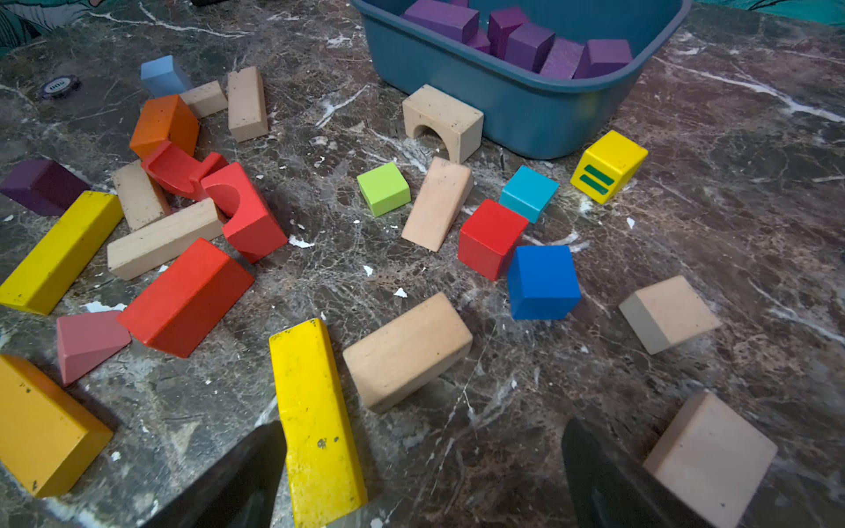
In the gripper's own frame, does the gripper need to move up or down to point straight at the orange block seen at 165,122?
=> Up.
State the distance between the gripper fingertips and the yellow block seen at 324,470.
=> About 6.9 centimeters.
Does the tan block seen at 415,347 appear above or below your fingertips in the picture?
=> Above.
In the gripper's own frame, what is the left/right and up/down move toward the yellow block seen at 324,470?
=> Left 4.4 centimeters; down 4.9 centimeters.
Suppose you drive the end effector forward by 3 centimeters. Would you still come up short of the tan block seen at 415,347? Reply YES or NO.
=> YES.
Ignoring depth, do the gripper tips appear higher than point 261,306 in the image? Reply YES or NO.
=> NO.
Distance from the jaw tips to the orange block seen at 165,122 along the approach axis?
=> About 20.7 centimeters.
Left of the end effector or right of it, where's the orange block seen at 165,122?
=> Left.
